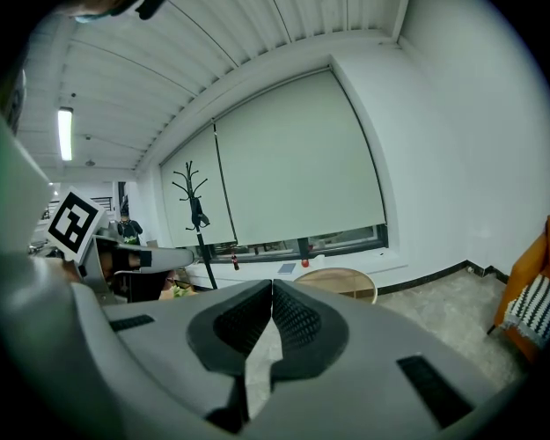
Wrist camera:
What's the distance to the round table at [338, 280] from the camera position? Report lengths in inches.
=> 38.0 in.
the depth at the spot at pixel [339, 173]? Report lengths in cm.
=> 116.9 cm.
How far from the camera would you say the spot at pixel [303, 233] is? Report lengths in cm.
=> 137.5 cm.
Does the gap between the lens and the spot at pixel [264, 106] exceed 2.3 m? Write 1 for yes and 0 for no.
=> 0
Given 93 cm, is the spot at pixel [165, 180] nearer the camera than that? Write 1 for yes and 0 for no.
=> 0
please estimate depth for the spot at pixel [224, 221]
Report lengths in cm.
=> 172.0 cm.
